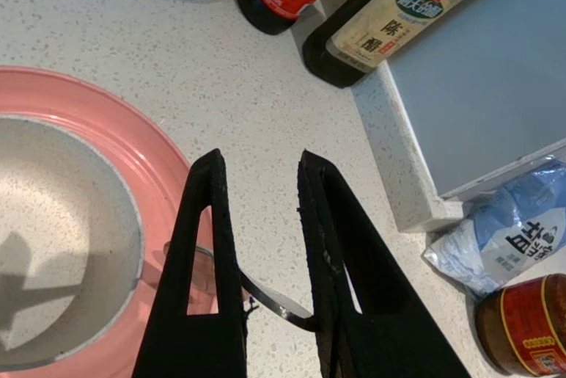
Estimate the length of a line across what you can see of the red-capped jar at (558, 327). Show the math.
Actual size ≈ 8.6 cm
Endpoints: (552, 274), (564, 373)
Size in the image = sqrt((564 - 552)^2 + (373 - 274)^2) = 100 px
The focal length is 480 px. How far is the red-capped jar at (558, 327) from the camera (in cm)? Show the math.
Depth = focal length * actual size / size in the image = 480 * 8.6 / 100 = 41.3 cm
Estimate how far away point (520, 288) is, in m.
0.44
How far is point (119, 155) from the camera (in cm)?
30.3
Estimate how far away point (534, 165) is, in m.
0.40
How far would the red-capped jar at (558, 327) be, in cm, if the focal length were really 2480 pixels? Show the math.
Depth = focal length * actual size / size in the image = 2480 * 8.6 / 100 = 213.3 cm
